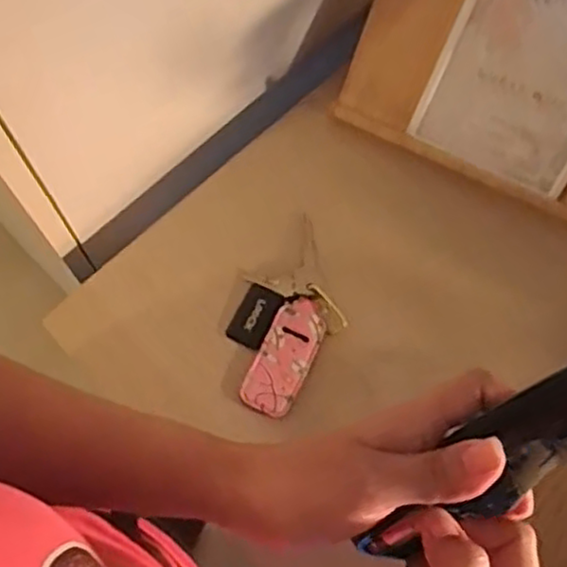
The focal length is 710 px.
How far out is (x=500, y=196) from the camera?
584 mm

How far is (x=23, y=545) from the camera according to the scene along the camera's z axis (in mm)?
224

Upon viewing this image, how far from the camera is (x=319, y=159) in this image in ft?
1.796

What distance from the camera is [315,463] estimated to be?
0.285m

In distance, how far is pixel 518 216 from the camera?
587 millimetres

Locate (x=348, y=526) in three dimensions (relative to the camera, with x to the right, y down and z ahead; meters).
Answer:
(0.026, 0.096, 0.277)

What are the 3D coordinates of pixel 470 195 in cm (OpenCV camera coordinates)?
(15.1, -7.1, 58.3)

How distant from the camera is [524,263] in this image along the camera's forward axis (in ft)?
1.943

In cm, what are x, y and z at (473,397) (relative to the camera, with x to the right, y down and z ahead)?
(7.8, 4.7, 29.5)

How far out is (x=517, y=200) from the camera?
0.584m

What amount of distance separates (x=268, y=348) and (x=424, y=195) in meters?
0.177

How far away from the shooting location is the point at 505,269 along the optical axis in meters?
0.593

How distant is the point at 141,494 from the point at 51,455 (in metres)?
0.045

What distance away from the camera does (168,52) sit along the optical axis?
515 mm
